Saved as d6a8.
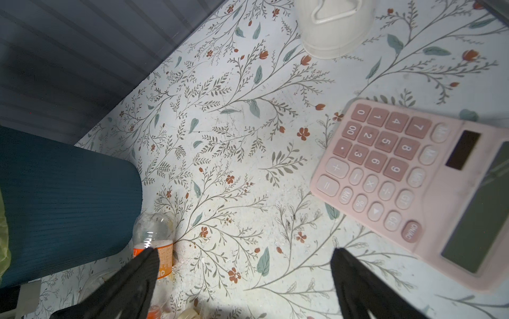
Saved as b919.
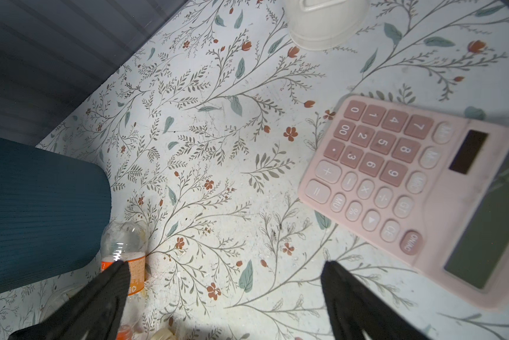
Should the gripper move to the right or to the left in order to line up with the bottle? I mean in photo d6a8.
left
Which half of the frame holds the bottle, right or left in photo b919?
left
